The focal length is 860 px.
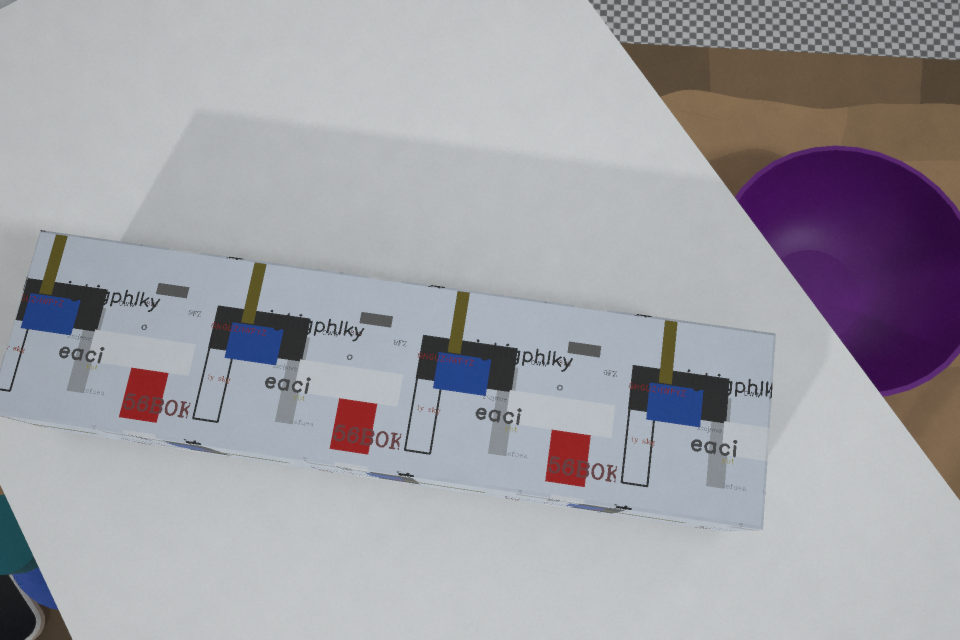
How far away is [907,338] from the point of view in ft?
1.735

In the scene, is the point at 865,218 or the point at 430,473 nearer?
the point at 430,473

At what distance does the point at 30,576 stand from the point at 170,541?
6.27 inches

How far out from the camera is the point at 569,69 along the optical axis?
0.889 feet

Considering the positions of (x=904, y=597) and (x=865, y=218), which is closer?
(x=904, y=597)

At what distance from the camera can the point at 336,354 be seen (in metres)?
0.211

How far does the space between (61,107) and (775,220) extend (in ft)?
1.414

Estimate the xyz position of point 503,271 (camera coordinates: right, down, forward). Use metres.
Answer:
(0.007, -0.014, 0.255)

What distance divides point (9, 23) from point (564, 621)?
25.2cm

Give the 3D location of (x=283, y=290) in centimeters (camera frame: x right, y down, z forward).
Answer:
(-4.9, -0.7, 21.5)

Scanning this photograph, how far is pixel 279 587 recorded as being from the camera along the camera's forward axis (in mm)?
233

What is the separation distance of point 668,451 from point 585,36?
5.52 inches

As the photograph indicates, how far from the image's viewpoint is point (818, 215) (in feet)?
1.831

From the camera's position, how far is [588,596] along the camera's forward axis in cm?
23.2

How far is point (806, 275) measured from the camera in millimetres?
558

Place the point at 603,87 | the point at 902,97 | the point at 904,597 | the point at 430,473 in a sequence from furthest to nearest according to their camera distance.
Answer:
1. the point at 902,97
2. the point at 603,87
3. the point at 904,597
4. the point at 430,473

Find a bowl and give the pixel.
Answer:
(867, 255)

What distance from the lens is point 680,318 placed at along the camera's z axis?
251 mm
